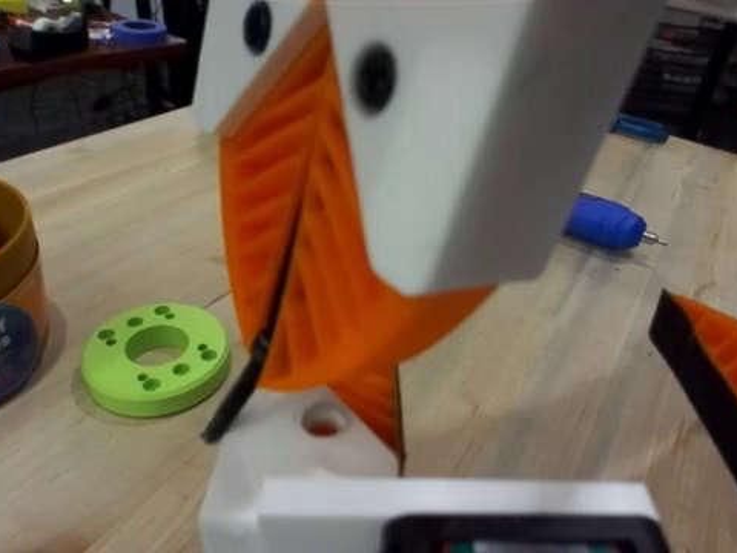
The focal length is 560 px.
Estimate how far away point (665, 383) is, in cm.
40.2
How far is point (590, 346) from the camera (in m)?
0.426
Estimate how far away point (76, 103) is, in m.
2.435
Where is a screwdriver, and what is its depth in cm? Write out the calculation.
Pixel: (607, 225)
Edges: (611, 249), (625, 206)
Span in the image = √((625 - 611)² + (249 - 206)²) = 45 px
Actual span ≈ 4.4 cm
Depth = focal length · actual span / span in the image = 560 · 4.4 / 45 = 54.8 cm
